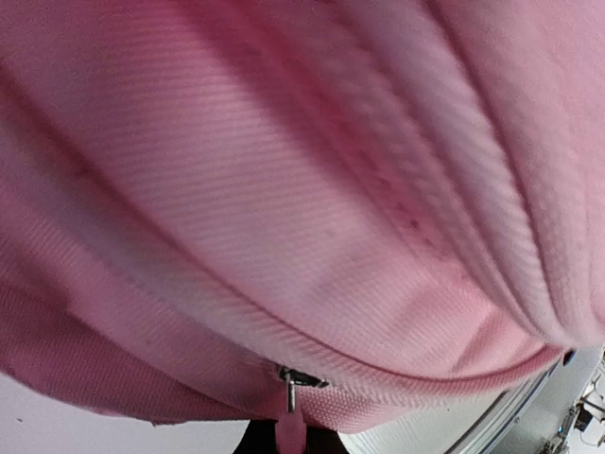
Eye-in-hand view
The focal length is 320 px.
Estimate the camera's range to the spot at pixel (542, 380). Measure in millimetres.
329 mm.

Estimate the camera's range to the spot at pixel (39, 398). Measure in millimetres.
119 mm.

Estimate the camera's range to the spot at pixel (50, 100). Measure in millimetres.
52 mm.

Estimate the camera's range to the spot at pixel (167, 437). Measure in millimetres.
151 mm.

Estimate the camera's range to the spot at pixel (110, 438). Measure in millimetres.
137 mm.

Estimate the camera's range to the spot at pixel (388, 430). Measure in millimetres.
222 mm.

